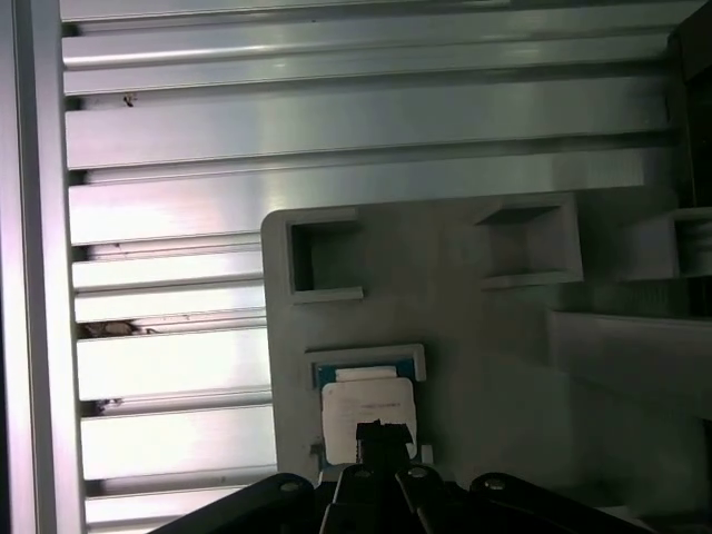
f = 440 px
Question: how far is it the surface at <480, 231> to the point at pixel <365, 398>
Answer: 10.0 centimeters

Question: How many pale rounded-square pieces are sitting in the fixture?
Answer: I can see one.

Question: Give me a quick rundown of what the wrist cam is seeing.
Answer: A grey moulded fixture sits on a slotted, shiny metal surface, with raised holders and walls on top of it. A pale, rounded square piece with some blue under it rests in one of the holders, and the black gripper reaches in from the bottom edge. The left side is brightly lit and the right side is quite dark.

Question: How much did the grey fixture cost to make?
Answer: Can't tell its cost from a photo.

